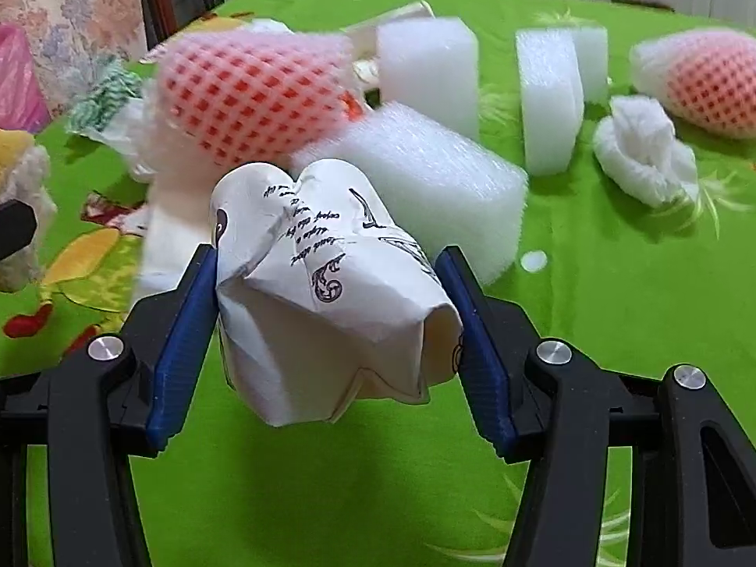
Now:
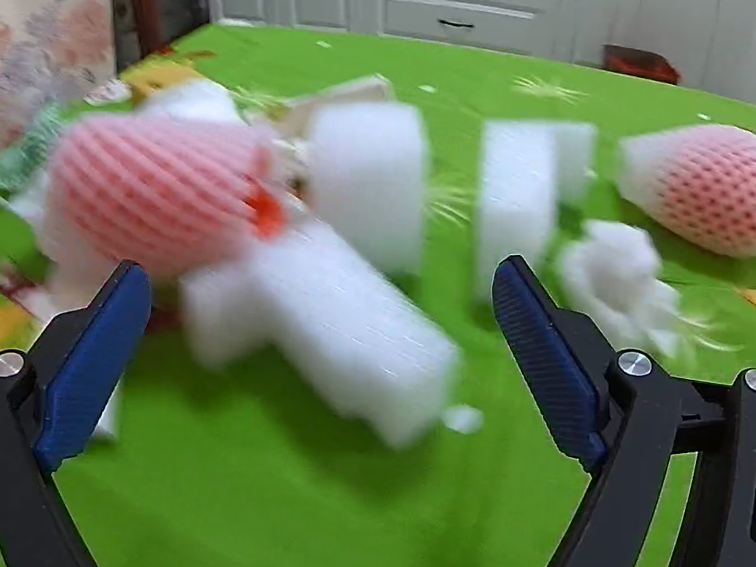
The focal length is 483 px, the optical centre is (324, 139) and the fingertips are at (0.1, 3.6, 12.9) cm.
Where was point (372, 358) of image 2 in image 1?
[464, 182]
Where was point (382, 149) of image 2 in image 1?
[442, 46]
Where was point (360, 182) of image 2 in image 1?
[425, 75]
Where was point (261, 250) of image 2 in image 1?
[353, 124]
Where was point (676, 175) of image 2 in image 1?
[684, 67]
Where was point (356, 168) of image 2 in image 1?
[421, 63]
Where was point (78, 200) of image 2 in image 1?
[189, 99]
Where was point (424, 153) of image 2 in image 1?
[476, 49]
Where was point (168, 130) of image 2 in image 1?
[263, 37]
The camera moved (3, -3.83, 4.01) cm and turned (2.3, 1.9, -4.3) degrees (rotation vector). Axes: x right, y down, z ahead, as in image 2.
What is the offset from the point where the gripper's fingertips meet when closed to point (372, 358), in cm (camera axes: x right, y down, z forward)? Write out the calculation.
Same point in image 1: (464, 182)
Lens distortion: too large to triangulate
Depth by eye ≈ 13.3 cm
Right of the camera ≈ 1.4 cm
Down from the camera ≈ 6.5 cm
From the fingertips = (right, down, depth) - fingertips = (1.4, 6.5, 13.3) - (0.1, 3.6, 12.9) = (1.3, 2.9, 0.4) cm
Would the fingertips close on that exact spot? no
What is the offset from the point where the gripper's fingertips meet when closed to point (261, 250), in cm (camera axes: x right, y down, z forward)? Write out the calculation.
Same point in image 1: (353, 124)
Lens distortion: small
With the camera's turn undone = (353, 124) rotated by (-2.3, -1.9, 4.3) degrees = (337, 145)
Parallax in y = 145 - 250 = -105 px
Pixels from centre = 145 - 139 = 6 px
Depth = (focal length * move down - pixels from centre * move ahead) / parallax = (483 * (-3.83) - 6 * 4.01) / (-105) = (-1849.89 - 24.06) / (-105) = -1873.95 / (-105) = 17.8 cm
Right of the camera = (x - centre x) * depth / focal length = (261 - 324) * 17.8 / 483 = -2.3 cm
Down from the camera = (y - centre y) * depth / focal length = (250 - 139) * 17.8 / 483 = 4.1 cm
From the fingertips = (right, down, depth) - fingertips = (-2.3, 4.1, 17.8) - (0.1, 3.6, 12.9) = (-2.4, 0.5, 4.9) cm
Would the fingertips close on that exact spot? no
